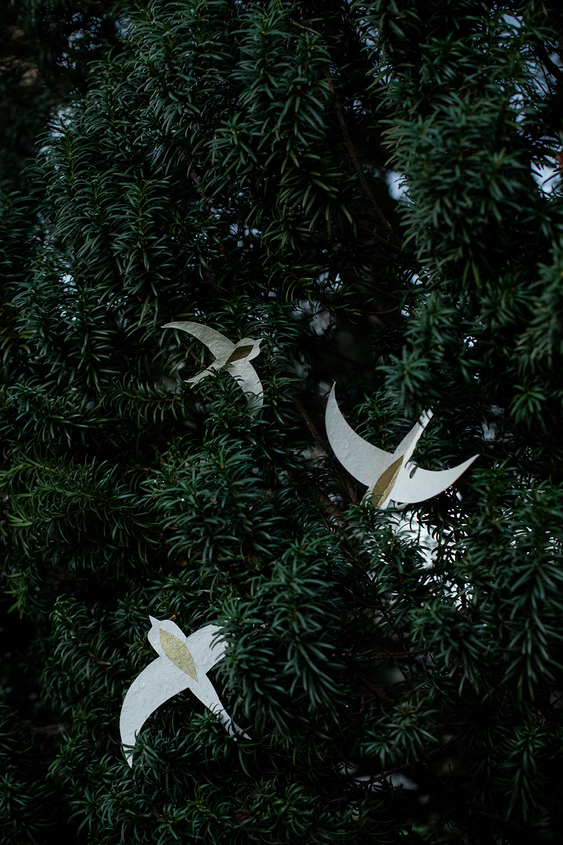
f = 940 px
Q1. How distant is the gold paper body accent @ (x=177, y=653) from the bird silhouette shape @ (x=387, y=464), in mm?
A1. 233

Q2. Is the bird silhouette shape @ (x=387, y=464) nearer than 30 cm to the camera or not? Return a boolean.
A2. False

